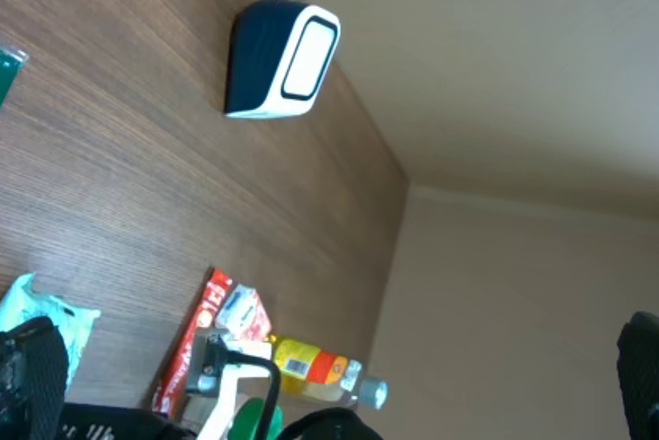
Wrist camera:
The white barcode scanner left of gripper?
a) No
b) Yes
b)
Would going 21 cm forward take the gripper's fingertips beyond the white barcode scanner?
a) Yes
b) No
b)
